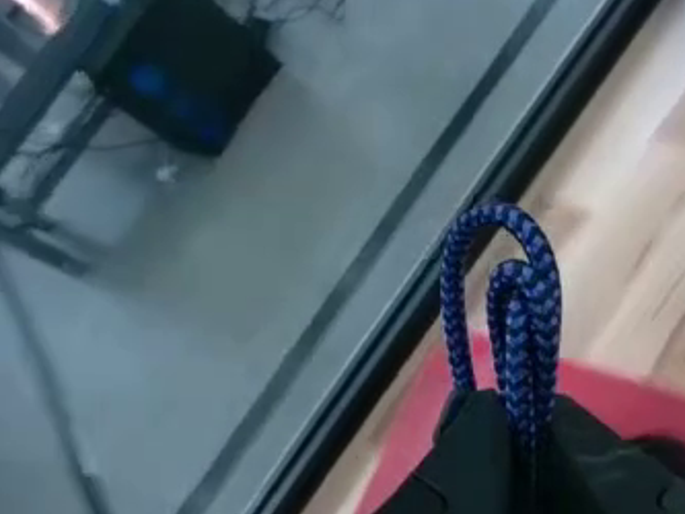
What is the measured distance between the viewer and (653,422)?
246 mm

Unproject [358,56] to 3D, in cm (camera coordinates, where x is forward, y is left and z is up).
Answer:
(234.5, -6.7, 67.9)

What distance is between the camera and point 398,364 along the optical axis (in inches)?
15.08

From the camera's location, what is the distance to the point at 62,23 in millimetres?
2334

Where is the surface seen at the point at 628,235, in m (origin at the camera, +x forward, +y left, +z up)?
(0.323, -0.146, 0.012)

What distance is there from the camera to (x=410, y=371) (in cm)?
37.8

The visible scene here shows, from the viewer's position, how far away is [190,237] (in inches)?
96.42

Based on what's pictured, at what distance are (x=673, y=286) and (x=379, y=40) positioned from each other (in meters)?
2.152

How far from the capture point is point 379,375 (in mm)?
382

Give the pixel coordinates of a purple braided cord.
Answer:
(511,311)

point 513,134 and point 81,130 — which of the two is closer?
point 513,134

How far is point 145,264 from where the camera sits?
8.392 ft

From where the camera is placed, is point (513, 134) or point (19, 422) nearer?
point (513, 134)

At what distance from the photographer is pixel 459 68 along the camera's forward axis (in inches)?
77.56

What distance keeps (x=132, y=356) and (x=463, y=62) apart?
140.6cm

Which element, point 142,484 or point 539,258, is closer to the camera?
point 539,258

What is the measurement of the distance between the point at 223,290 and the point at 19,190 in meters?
0.997

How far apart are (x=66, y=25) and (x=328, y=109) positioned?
2.736 feet
